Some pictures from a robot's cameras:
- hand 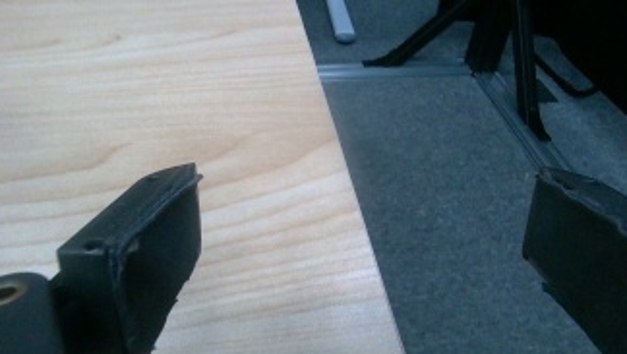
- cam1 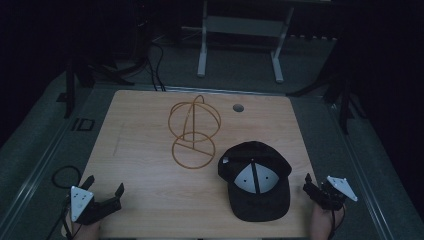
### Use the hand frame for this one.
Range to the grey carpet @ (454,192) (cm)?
98.9 cm

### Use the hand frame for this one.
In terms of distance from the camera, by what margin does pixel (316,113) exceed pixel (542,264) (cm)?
10.6 cm

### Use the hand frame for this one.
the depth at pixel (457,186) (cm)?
100.2 cm

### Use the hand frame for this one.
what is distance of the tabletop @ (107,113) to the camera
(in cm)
19.3 cm

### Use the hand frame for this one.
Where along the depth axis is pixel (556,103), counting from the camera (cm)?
118.5 cm

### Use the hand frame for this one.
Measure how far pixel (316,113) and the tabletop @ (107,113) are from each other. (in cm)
9.6 cm

